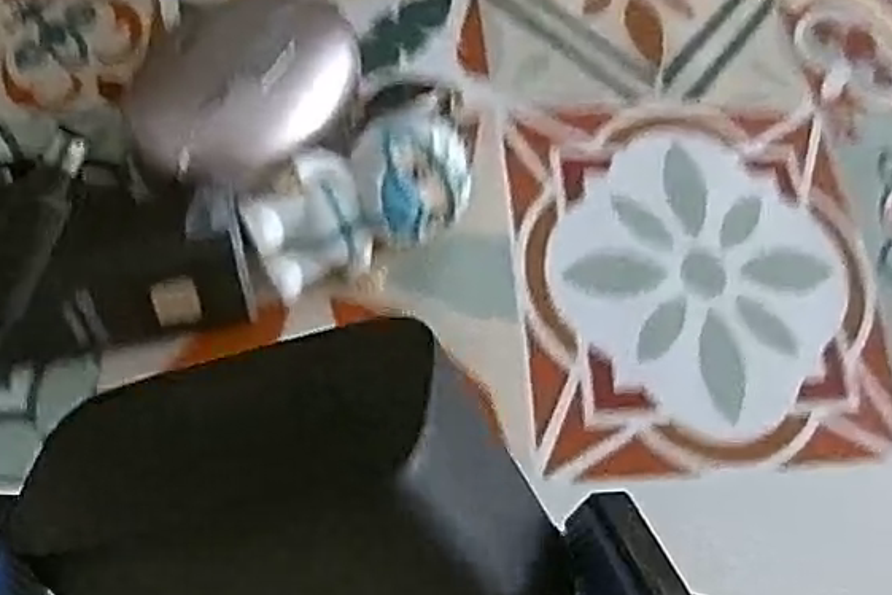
After a quarter turn clockwise of the image, which of the black power adapter or the pinkish mouse lies closer to the left edge? -> the black power adapter
Moving the black box seen at <99, 293> the least distance sideways to touch a side border, which border, right or left, would it touch? -> left
With the camera held level facing north, which way from centre lies the black power adapter, east or west? -> west
Sliding the black power adapter straight sideways out of the frame, which way is the shorter trip, left or right? -> left
